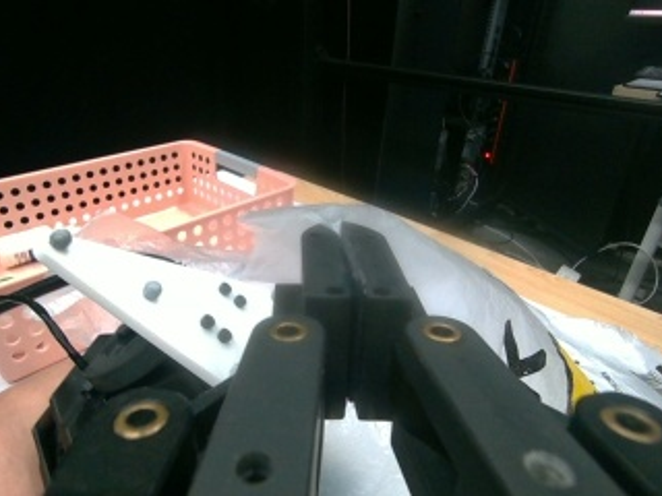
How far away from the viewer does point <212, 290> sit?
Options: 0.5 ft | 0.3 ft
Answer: 0.5 ft
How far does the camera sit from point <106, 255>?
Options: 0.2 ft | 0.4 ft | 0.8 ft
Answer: 0.4 ft
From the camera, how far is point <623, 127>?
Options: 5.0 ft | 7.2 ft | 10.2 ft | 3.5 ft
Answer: 5.0 ft
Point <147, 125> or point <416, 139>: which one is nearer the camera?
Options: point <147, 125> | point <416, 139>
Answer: point <147, 125>
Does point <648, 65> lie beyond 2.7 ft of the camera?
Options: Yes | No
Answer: Yes
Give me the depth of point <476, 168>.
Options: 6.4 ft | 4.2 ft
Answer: 6.4 ft
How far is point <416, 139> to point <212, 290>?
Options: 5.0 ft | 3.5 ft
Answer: 5.0 ft
